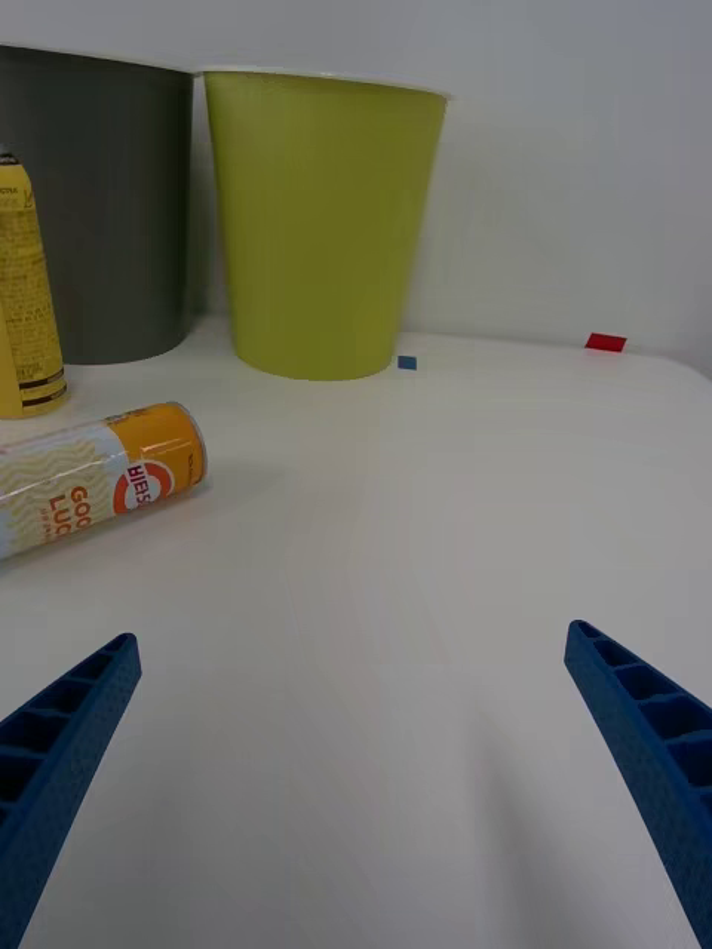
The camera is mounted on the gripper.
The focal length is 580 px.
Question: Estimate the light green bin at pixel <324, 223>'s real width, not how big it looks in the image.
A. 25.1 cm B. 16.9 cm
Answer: B

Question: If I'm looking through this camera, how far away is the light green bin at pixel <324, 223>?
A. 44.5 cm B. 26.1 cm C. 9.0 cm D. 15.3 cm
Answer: A

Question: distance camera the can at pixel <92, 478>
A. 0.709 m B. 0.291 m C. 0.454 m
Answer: B

